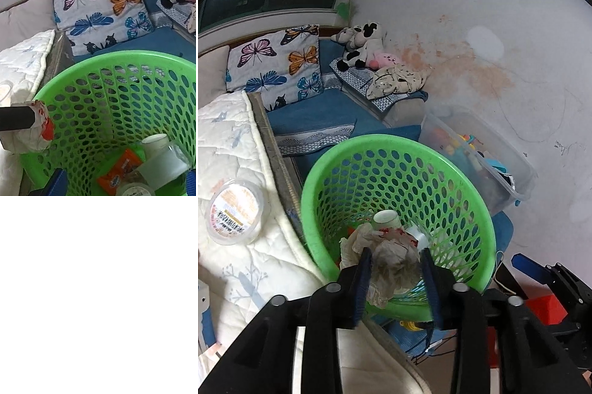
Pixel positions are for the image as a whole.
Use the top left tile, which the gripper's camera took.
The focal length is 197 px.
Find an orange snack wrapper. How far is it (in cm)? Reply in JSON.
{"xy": [122, 170], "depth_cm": 41.9}
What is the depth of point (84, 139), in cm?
36.9
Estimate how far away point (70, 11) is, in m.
1.022
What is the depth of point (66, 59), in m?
0.484
